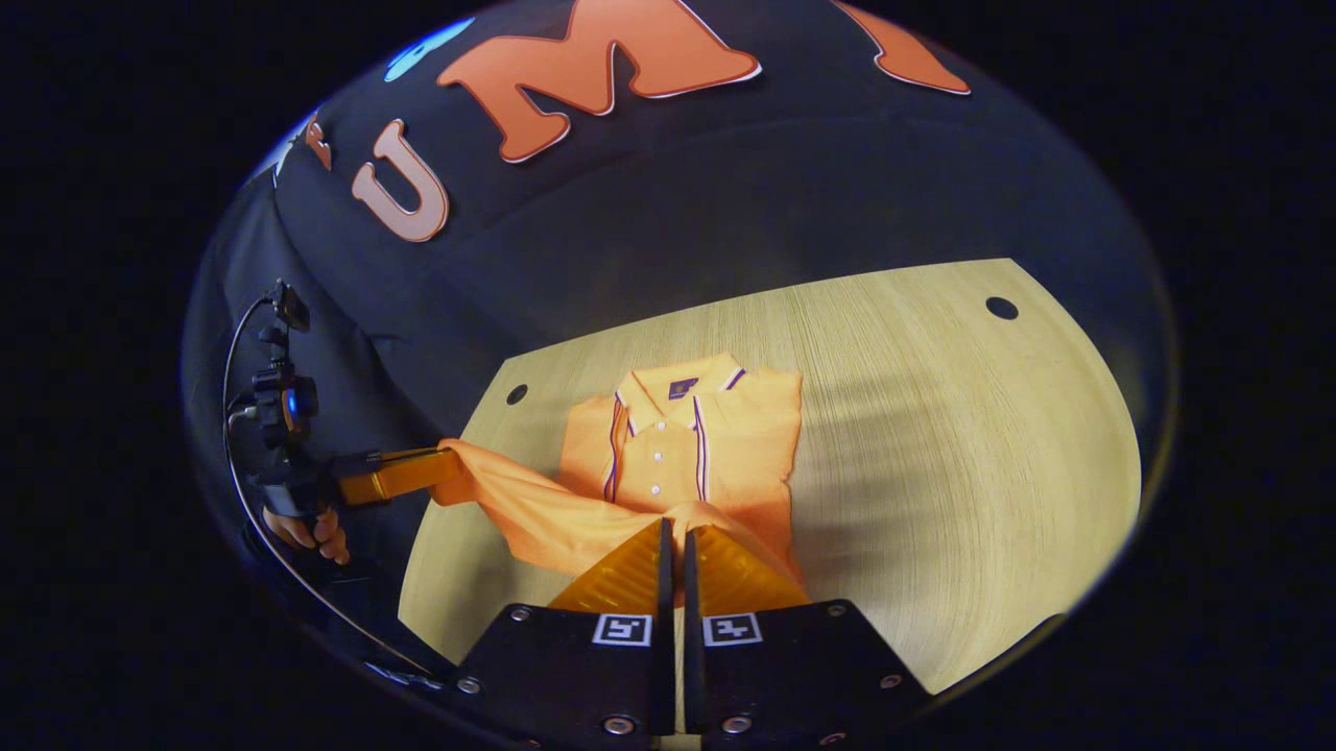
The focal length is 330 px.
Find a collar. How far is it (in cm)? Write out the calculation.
Location: (716, 371)
Endpoints: (624, 405), (734, 383)
Apparent span = sqrt((734 - 624)**2 + (405 - 383)**2) = 112 px
True span ~ 14.7 cm
Depth = focal length * true span / apparent span = 330 * 14.7 / 112 = 43.3 cm
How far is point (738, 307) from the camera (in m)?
0.511
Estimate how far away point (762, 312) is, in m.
0.477
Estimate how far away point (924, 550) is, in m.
0.174
